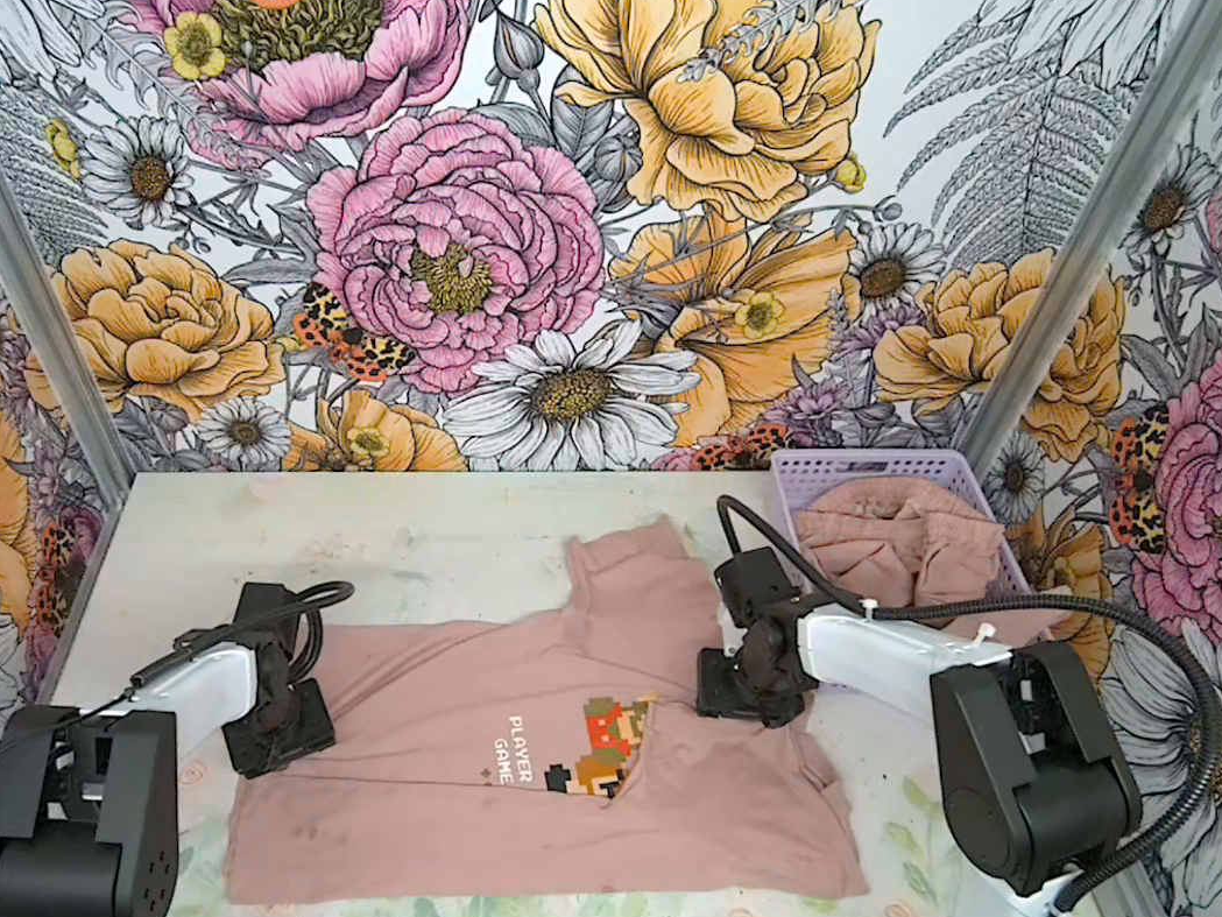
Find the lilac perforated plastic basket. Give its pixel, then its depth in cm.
(798, 472), 118.0 cm
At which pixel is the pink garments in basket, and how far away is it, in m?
(890, 540), 1.074 m
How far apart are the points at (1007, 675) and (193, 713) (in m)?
0.536
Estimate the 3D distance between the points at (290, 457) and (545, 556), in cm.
39.7
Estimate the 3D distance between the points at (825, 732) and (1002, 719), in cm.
47.5
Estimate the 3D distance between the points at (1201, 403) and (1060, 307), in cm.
23.2
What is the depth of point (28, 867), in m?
0.485
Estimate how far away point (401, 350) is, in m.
1.119
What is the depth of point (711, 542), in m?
1.175
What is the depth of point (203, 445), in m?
1.242
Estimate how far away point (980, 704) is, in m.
0.532
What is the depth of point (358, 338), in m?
1.098
